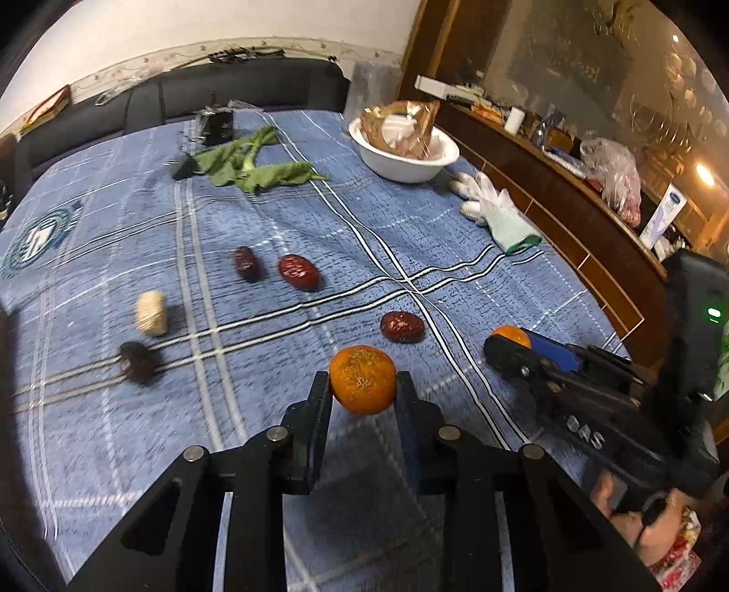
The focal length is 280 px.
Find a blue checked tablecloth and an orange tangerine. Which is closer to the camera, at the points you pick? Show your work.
Blue checked tablecloth: pixel (274, 237), depth ≈ 21.4 cm
Orange tangerine: pixel (362, 386), depth ≈ 10.9 cm
Depths: 10.9 < 21.4
Closer to the camera: orange tangerine
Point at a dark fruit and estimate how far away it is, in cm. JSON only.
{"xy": [137, 361], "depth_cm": 11.7}
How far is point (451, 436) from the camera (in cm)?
7.4
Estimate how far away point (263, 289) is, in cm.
18.7
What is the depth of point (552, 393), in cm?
10.2
